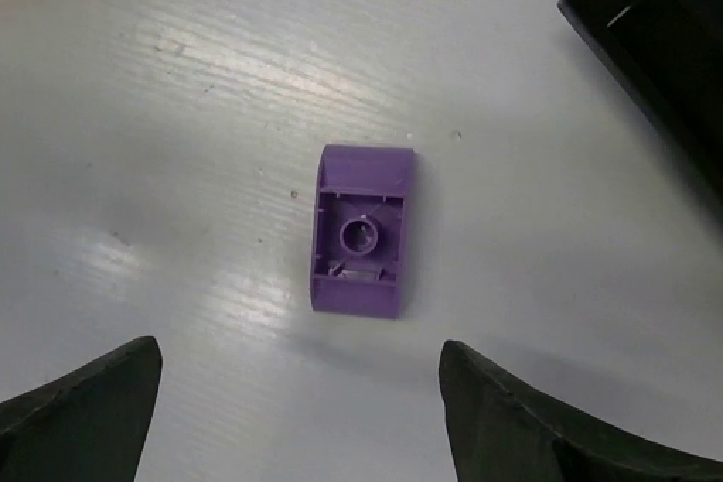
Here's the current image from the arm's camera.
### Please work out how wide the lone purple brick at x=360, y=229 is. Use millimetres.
approximately 31mm

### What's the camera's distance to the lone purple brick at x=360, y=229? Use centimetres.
approximately 19.4cm

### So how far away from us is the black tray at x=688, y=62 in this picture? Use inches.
approximately 5.9in

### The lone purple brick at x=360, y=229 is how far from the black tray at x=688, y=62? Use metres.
approximately 0.105m

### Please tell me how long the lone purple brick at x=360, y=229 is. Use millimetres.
approximately 59mm

